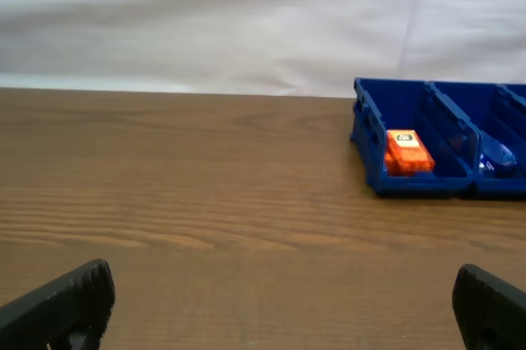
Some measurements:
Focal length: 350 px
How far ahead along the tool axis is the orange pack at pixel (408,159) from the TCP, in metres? Roughly 0.273 metres.
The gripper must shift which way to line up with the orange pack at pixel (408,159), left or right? Right.
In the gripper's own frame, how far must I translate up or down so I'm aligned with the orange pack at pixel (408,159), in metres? Down: 0.099 metres.
